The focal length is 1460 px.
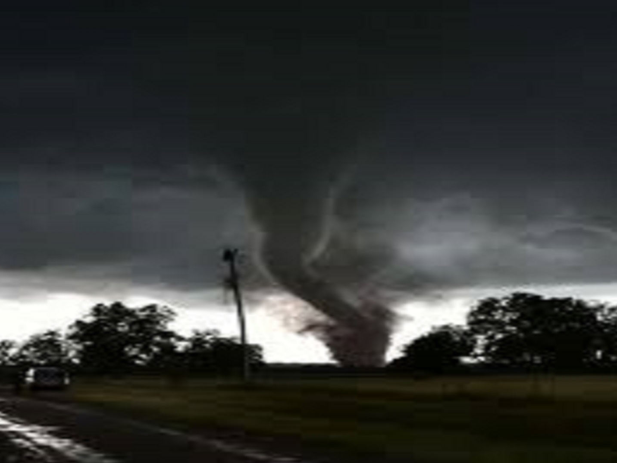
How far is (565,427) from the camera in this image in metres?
33.5

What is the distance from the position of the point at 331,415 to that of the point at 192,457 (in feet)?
60.7

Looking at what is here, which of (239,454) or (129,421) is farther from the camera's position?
(129,421)

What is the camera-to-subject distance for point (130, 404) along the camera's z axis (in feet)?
198

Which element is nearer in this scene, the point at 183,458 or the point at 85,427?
the point at 183,458

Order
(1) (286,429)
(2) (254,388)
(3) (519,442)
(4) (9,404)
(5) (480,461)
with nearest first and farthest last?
(5) (480,461) < (3) (519,442) < (1) (286,429) < (4) (9,404) < (2) (254,388)

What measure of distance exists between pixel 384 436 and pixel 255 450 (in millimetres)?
5340

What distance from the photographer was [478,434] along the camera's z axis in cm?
3220

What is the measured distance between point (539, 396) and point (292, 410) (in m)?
12.6

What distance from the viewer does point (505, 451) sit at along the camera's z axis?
2632cm

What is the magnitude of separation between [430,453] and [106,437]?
9.12 m

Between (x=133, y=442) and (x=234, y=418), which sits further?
(x=234, y=418)

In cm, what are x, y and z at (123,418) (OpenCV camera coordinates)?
(-561, 567, 4429)

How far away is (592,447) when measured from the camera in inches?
1075

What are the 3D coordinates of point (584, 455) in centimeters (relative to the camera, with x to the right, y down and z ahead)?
(471, 381, 2497)

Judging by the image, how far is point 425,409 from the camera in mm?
44758

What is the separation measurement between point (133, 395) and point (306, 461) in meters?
54.3

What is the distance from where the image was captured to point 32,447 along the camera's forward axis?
92.9ft

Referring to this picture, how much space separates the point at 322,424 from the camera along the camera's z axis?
3753 centimetres

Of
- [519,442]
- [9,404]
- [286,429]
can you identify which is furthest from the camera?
[9,404]

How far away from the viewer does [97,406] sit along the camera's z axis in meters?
57.1

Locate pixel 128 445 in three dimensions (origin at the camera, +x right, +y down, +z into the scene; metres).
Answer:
(-3.59, 4.25, 29.09)

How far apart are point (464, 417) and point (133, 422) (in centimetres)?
934
